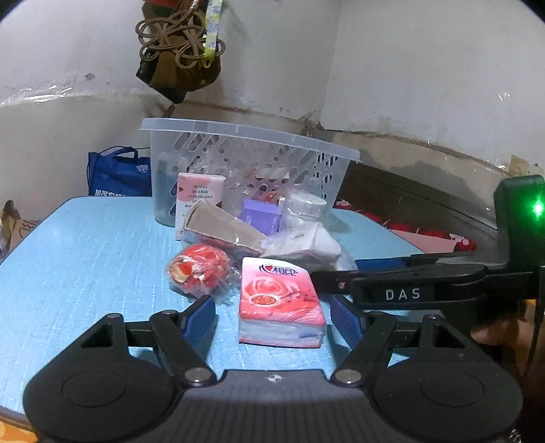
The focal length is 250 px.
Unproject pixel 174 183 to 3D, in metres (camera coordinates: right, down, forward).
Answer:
(-0.111, -0.067, 0.278)

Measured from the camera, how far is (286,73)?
1081mm

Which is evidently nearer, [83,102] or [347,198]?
[83,102]

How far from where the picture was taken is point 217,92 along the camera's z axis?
0.931m

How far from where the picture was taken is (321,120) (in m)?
1.331

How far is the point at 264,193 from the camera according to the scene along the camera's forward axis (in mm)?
306

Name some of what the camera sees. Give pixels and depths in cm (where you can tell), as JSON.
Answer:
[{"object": "cardboard box", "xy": [220, 228], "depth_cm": 21.1}, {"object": "clear plastic basket", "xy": [250, 159]}, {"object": "red wrapped ball", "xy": [199, 267], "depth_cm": 17.7}, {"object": "pink tissue pack", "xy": [280, 304], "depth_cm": 14.8}, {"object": "blue bag", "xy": [115, 175], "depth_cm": 70.2}, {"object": "purple box", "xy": [260, 216], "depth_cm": 25.6}]

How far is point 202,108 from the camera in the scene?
919 millimetres

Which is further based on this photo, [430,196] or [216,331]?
[430,196]

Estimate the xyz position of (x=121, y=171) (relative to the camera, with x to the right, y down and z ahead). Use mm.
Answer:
(-486, -224, 708)

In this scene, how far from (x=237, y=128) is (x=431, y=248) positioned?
2.585 ft

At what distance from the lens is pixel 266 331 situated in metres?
0.143

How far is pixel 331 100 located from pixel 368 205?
0.662m

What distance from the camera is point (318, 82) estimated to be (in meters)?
1.219

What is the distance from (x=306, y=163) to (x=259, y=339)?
8.54 inches

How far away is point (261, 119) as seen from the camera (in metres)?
1.113

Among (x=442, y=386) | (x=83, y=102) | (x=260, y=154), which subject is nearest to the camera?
(x=442, y=386)

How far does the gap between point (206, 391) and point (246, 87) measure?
1.199m
